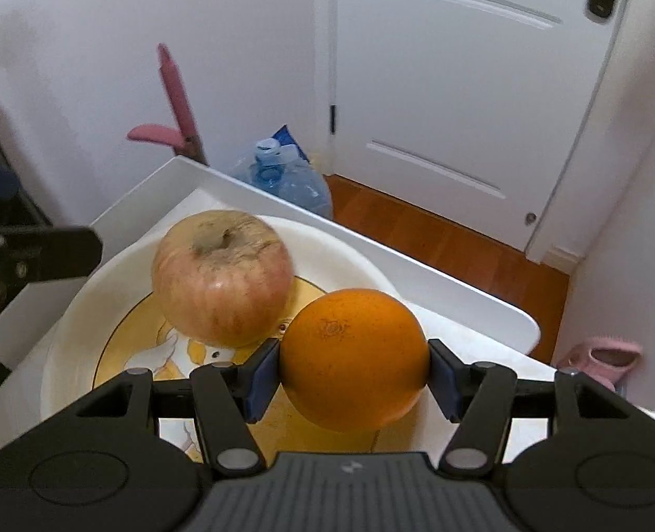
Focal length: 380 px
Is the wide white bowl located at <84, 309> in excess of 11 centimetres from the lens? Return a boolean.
true
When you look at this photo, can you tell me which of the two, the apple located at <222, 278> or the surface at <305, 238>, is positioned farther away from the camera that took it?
the surface at <305, 238>
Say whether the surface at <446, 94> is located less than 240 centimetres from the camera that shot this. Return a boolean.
true
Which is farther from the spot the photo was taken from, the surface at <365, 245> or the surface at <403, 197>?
the surface at <403, 197>
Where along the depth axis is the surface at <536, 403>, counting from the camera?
about 8.2 centimetres
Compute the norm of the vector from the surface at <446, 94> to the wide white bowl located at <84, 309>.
about 104.3 centimetres
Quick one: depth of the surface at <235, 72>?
about 86.7 centimetres
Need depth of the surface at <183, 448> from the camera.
about 17.0 centimetres
